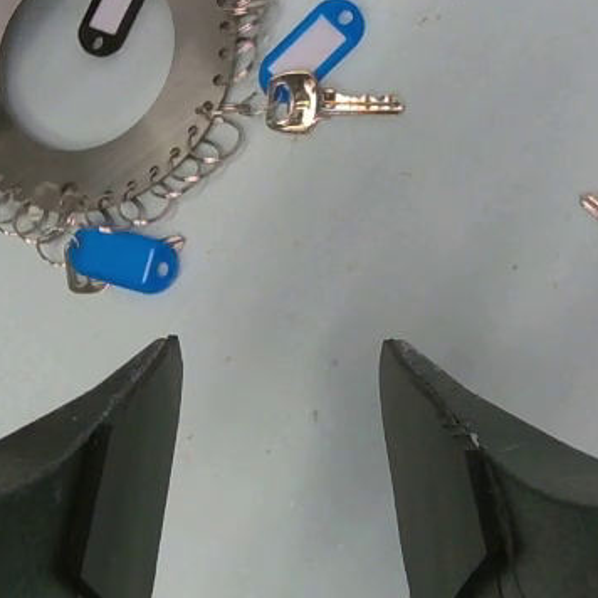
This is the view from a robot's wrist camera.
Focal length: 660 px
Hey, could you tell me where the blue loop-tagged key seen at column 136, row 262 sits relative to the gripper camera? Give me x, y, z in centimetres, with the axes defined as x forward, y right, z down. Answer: 26.0, -5.8, -0.7
